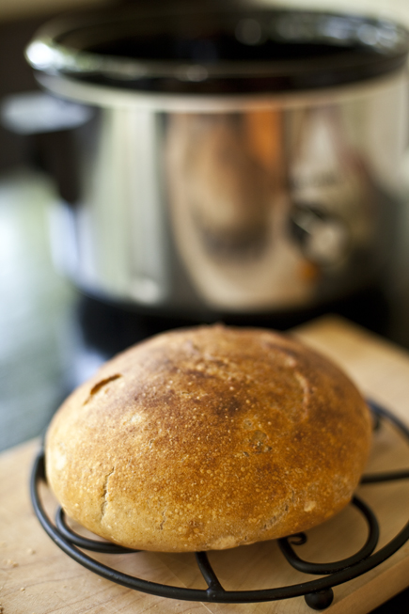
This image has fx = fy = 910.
The estimated length of the round loaf of bread at (210, 441) is 170mm.
The round loaf of bread at (210, 441) lies at roughly 466mm from the camera.
